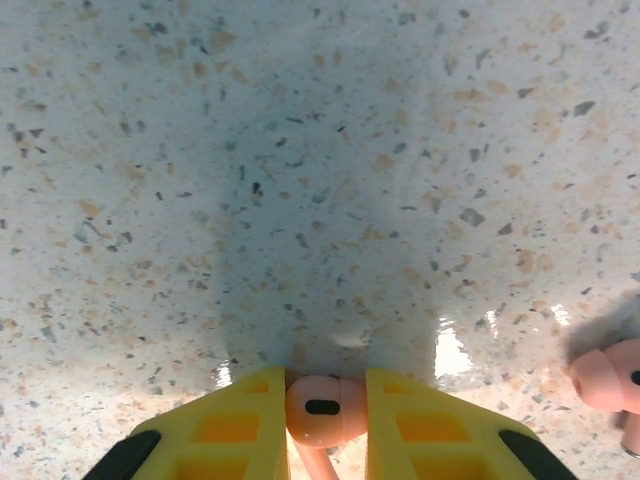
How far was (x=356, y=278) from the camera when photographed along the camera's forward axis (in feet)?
0.281

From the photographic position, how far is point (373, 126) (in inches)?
2.98

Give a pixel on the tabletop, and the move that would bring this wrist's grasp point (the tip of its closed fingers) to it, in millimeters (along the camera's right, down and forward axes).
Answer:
(300, 200), offset (-6, -44, -12)

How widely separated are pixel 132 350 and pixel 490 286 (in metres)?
0.084

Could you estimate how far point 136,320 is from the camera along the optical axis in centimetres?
9.1

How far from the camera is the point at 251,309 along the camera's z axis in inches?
3.50

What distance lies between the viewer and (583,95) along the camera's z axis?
0.239 ft

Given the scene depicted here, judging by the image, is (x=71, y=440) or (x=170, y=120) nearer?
(x=170, y=120)

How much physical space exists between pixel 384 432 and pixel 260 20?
7.5cm

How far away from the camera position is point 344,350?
9.1 centimetres

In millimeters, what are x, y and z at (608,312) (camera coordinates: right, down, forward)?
(64, 15, 86)

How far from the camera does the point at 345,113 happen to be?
0.247 ft

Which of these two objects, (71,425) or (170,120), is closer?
(170,120)

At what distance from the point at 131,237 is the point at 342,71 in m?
0.056

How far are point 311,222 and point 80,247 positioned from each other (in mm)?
51

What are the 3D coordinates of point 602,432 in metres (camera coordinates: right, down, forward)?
(0.070, 0.047, 0.096)

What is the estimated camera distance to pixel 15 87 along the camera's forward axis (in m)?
0.076
